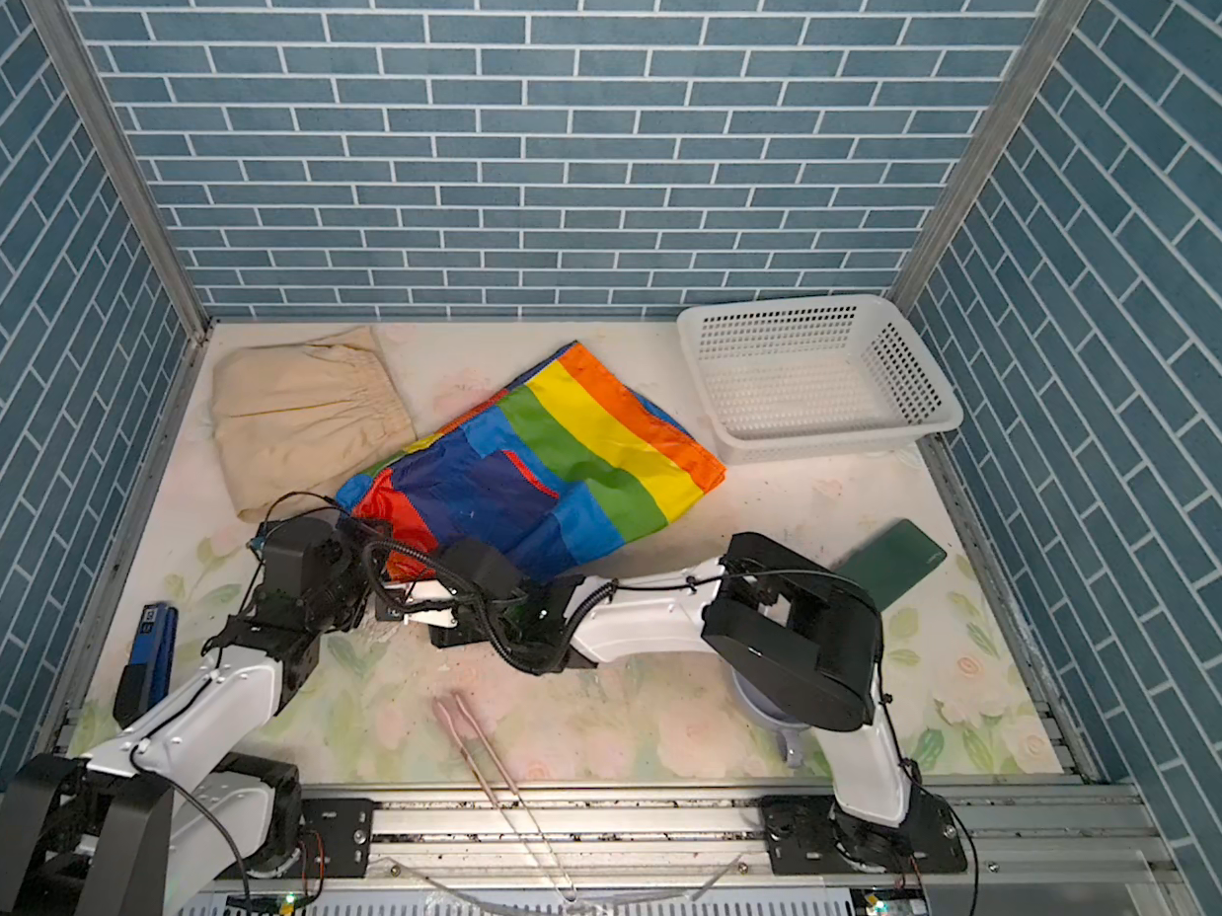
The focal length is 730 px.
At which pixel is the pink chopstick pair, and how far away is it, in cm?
(474, 726), 79.8 cm
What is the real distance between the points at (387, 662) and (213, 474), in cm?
39.0
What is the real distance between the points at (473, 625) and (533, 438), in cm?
34.9
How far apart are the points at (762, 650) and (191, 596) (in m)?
0.731
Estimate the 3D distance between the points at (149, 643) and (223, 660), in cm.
34.2
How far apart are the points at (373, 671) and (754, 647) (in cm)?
52.5
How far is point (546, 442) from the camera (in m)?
1.073
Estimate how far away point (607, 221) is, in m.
1.122
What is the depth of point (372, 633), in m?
0.897
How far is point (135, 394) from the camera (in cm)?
109.0
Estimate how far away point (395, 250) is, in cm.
116.0
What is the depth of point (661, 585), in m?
0.588
